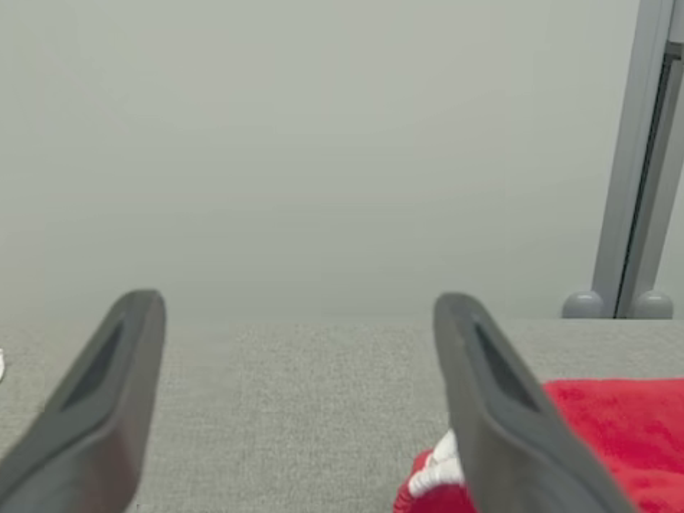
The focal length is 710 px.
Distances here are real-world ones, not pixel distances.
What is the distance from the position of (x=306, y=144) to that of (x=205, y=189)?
0.361 ft

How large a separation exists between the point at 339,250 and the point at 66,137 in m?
0.29

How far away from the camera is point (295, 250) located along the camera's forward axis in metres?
0.72

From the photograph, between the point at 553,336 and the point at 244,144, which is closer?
the point at 553,336

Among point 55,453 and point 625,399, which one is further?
point 625,399

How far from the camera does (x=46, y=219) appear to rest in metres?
0.71

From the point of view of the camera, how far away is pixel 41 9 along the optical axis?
624mm

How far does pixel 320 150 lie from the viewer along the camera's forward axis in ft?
2.22

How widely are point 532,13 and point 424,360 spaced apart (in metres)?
0.38

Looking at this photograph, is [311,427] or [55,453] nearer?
[55,453]

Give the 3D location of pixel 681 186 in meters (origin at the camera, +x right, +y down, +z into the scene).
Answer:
(0.328, -0.067, 0.690)

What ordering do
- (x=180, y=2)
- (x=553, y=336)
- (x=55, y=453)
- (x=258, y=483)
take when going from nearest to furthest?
(x=55, y=453)
(x=258, y=483)
(x=553, y=336)
(x=180, y=2)

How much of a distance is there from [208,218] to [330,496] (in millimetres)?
459

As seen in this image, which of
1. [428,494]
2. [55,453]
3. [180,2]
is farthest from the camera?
[180,2]

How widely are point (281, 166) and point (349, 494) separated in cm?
44.0

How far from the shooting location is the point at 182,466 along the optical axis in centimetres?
30.5

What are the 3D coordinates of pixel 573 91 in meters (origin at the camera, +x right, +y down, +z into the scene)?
(0.212, -0.150, 0.652)

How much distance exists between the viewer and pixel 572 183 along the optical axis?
2.259 feet

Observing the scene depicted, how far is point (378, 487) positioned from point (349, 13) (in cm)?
45.6

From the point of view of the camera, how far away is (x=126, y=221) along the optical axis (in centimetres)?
70.8

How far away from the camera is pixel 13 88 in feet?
2.14

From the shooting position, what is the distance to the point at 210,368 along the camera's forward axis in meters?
0.39

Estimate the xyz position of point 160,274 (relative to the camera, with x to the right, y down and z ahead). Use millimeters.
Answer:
(-189, 20, 731)
